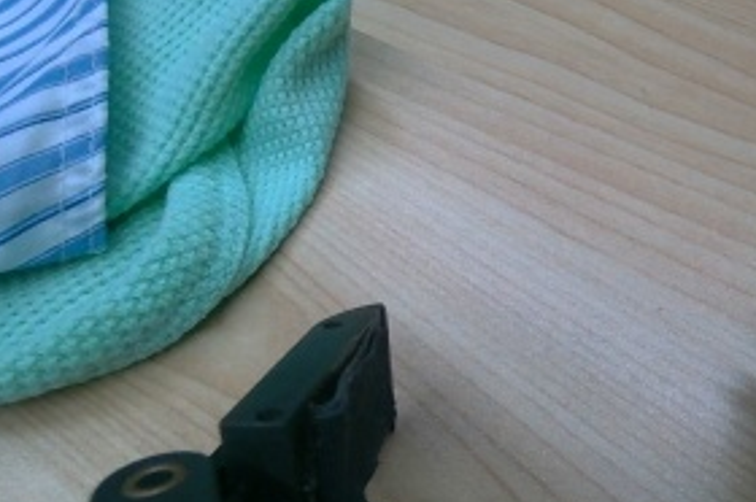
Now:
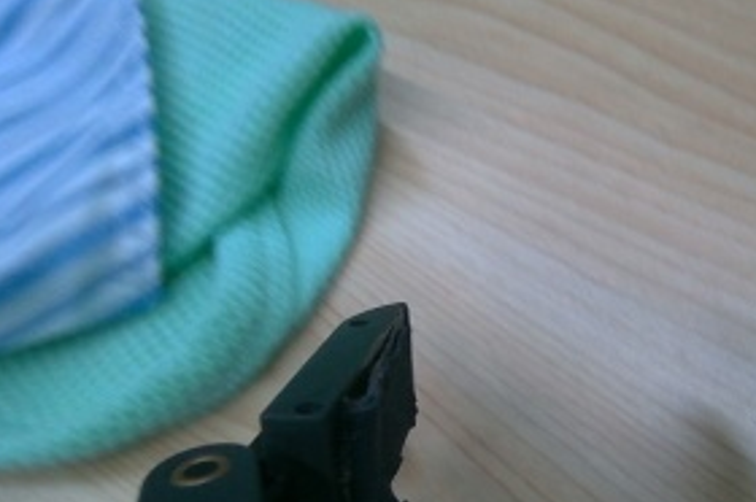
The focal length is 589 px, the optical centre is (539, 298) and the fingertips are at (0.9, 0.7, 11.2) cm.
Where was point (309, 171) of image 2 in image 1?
[273, 119]
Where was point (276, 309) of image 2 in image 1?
[228, 253]
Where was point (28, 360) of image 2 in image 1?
out of view
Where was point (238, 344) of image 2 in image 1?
[184, 286]
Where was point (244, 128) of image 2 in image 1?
[205, 72]
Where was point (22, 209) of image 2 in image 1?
out of view
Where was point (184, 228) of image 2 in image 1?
[136, 170]
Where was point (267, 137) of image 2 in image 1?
[230, 81]
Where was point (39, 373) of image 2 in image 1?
out of view
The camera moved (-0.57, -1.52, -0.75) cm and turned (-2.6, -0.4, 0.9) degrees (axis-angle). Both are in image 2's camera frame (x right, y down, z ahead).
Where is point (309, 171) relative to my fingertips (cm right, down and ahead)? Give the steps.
Match in image 1: (273, 119)
Lens distortion: small
Corrected for the turn = (273, 119) rotated by (2.6, 0.4, -0.9) degrees = (271, 94)
Disparity in y = 94 - 171 = -77 px
Pixels from centre = 94 - 298 = -204 px
Depth = (focal length * move down - pixels from centre * move ahead) / disparity = (589 * (-1.52) - (-204) * (-0.75)) / (-77) = (-895.28 - 153) / (-77) = -1048.28 / (-77) = 13.6 cm
Right of the camera = (x - centre x) * depth / focal length = (309 - 539) * 13.6 / 589 = -5.3 cm
Down from the camera = (y - centre y) * depth / focal length = (171 - 298) * 13.6 / 589 = -2.9 cm
From the fingertips = (right, down, depth) - fingertips = (-5.3, -2.9, 13.6) - (0.9, 0.7, 11.2) = (-6.2, -3.6, 2.4) cm
Is that point where the fingertips would close? no
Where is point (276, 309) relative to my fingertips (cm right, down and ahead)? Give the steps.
Match in image 1: (228, 253)
Lens distortion: small
Corrected for the turn = (228, 253) rotated by (2.6, 0.4, -0.9) degrees = (231, 231)
Disparity in y = 231 - 309 = -78 px
Pixels from centre = 231 - 298 = -67 px
Depth = (focal length * move down - pixels from centre * move ahead) / disparity = (589 * (-1.52) - (-67) * (-0.75)) / (-78) = (-895.28 - 50.25) / (-78) = -945.53 / (-78) = 12.1 cm
Right of the camera = (x - centre x) * depth / focal length = (276 - 539) * 12.1 / 589 = -5.4 cm
Down from the camera = (y - centre y) * depth / focal length = (309 - 298) * 12.1 / 589 = 0.2 cm
From the fingertips = (right, down, depth) - fingertips = (-5.4, 0.2, 12.1) - (0.9, 0.7, 11.2) = (-6.3, -0.5, 0.9) cm
Is that point where the fingertips would close? no
